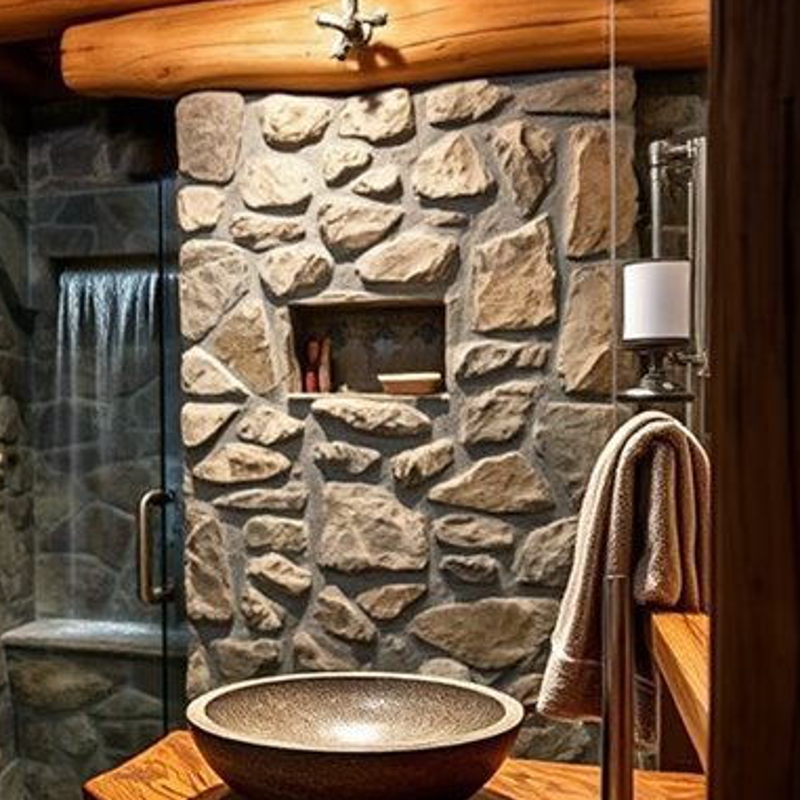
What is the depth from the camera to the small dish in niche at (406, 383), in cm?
320.7
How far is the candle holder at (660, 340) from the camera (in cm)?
185.1
